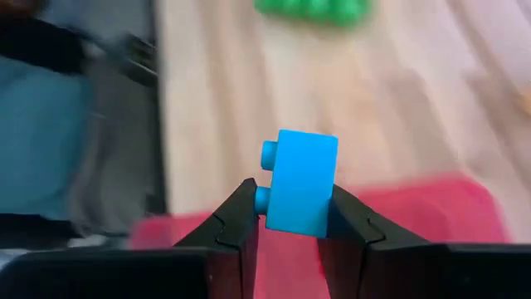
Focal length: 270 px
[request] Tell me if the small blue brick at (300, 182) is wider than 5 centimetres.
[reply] No
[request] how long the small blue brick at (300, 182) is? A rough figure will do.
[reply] 3 centimetres
